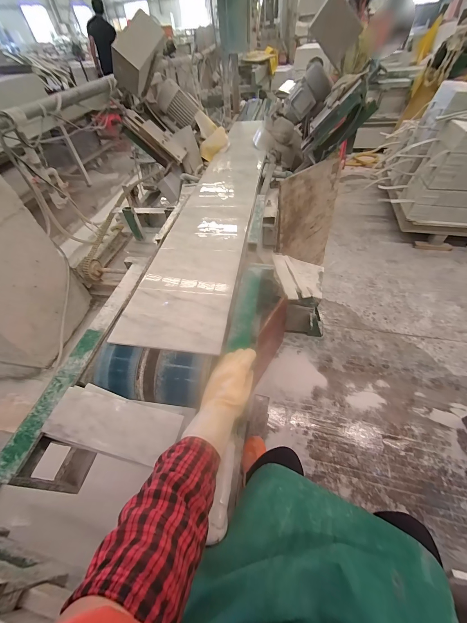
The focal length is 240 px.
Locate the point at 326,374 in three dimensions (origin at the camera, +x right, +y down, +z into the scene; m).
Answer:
(0.504, 0.340, 1.293)

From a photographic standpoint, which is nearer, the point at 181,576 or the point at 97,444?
the point at 181,576

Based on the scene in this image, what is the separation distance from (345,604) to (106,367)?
2.038ft

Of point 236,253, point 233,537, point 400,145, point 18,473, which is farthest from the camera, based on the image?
point 400,145

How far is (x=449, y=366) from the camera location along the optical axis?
126.6cm

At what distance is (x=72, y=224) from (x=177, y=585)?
2.641 meters

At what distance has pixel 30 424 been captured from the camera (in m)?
0.534

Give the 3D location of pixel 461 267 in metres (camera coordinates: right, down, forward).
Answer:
(1.606, -0.307, 1.685)

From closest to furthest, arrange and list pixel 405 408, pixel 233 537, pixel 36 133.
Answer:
pixel 233 537, pixel 405 408, pixel 36 133

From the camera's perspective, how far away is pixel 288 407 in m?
1.207

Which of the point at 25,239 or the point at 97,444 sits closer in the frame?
the point at 97,444

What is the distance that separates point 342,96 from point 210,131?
0.715m

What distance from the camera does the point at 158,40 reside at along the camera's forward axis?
3.707ft

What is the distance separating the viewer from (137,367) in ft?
1.962

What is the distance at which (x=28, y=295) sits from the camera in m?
1.260

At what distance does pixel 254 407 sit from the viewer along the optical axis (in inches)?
41.61

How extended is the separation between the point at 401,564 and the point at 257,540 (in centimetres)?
24.0

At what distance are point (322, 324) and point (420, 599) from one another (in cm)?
120.3

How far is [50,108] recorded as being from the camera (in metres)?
1.702

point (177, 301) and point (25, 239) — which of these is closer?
point (177, 301)

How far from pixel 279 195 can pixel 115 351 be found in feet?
3.318

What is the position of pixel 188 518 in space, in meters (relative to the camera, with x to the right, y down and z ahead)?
(-0.049, 0.225, 0.260)

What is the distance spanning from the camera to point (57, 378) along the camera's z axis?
600 mm
